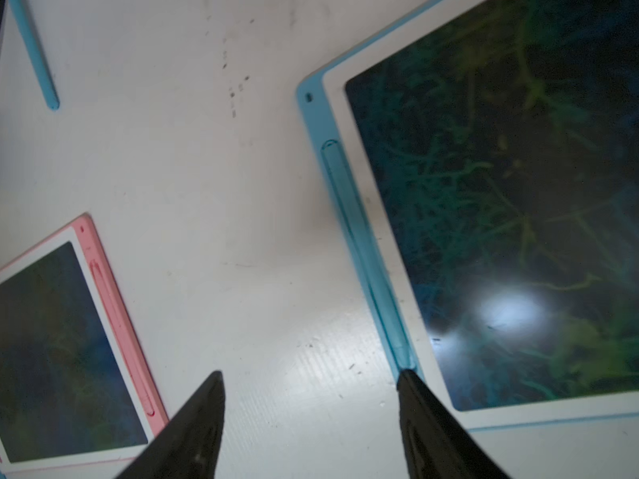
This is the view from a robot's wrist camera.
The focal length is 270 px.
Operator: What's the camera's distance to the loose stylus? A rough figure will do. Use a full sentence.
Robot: Measured from the camera, the loose stylus is 196 mm away.
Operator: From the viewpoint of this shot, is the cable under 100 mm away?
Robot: I can't find the cable in this picture.
